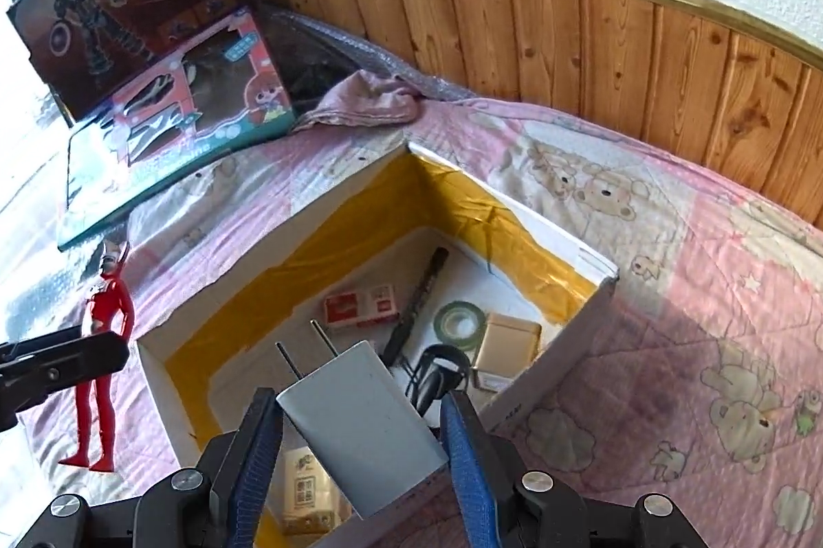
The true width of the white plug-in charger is 0.029 m.
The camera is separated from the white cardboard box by 0.419 m.
